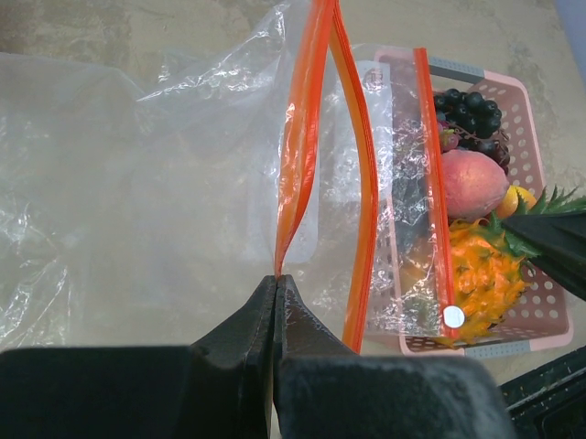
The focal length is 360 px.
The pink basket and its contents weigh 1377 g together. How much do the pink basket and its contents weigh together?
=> Together they weigh 1377 g.
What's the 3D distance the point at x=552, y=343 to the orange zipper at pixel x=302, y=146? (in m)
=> 0.350 m
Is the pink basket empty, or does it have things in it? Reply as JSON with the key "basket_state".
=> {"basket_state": "has things in it"}
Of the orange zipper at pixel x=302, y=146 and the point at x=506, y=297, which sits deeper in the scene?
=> the point at x=506, y=297
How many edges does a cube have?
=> A cube has 12 edges.
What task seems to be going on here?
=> Handling a clear plastic bag
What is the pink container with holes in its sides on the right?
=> A plastic basket
